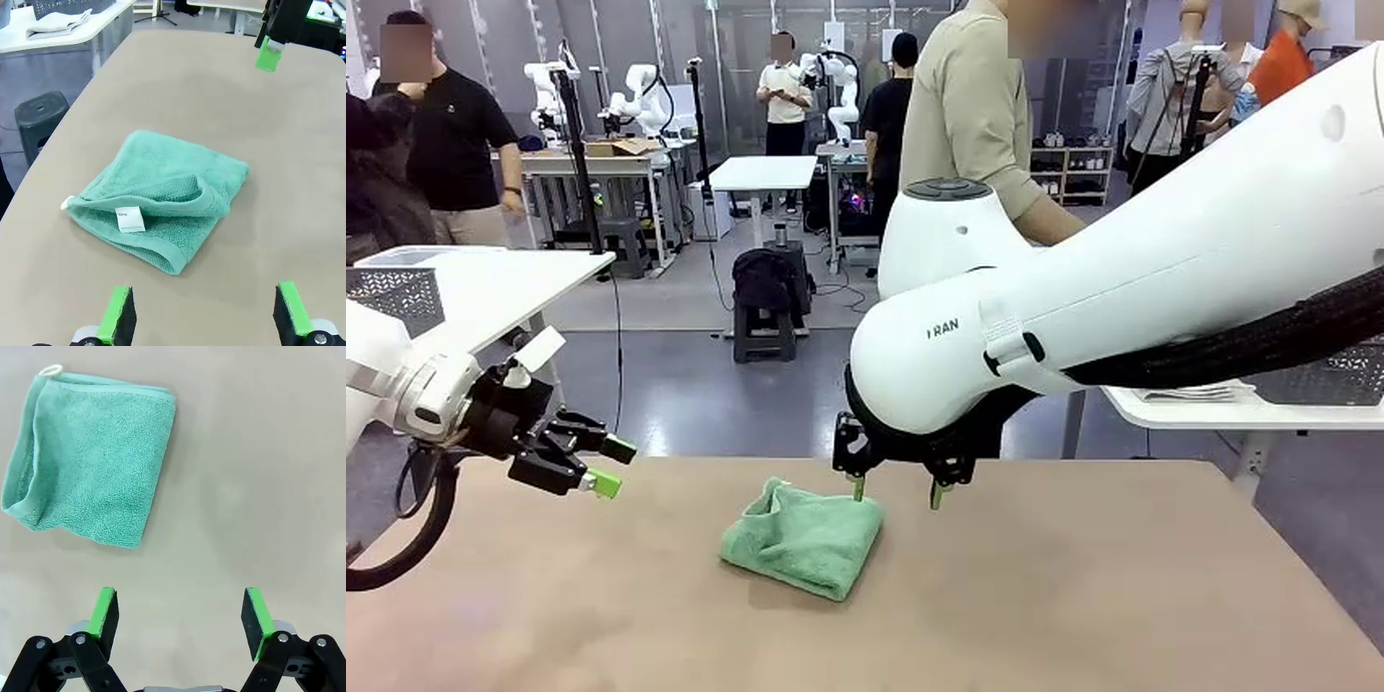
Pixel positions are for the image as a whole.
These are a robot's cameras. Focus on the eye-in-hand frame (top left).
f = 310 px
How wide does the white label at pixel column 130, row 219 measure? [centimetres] The real width of the white label at pixel column 130, row 219 is roughly 2.8 centimetres.
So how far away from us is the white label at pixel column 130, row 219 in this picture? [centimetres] From where the picture was taken, the white label at pixel column 130, row 219 is about 34.5 centimetres away.
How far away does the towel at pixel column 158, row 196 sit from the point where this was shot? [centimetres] Seen from the camera, the towel at pixel column 158, row 196 lies at a depth of 37.0 centimetres.
